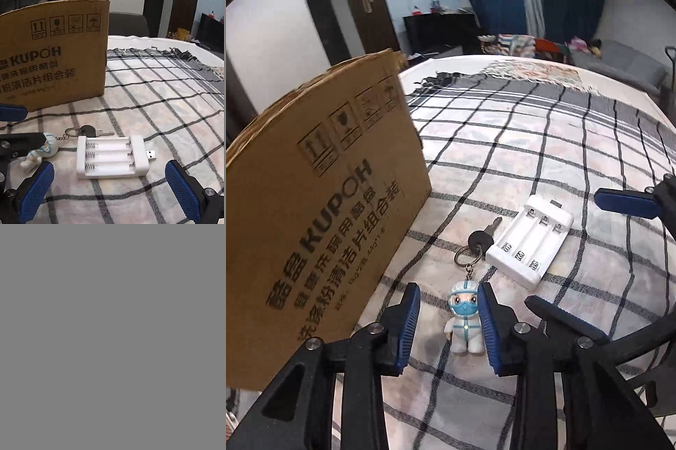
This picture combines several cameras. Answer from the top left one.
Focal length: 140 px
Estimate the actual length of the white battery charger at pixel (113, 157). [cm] 7.5 centimeters
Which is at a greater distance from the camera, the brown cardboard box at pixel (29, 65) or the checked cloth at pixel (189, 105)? The checked cloth
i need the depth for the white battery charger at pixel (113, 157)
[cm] 15.4 centimeters
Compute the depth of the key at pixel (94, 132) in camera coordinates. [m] 0.179 meters
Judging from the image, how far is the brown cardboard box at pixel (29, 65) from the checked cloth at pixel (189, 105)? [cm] 26.7 centimeters
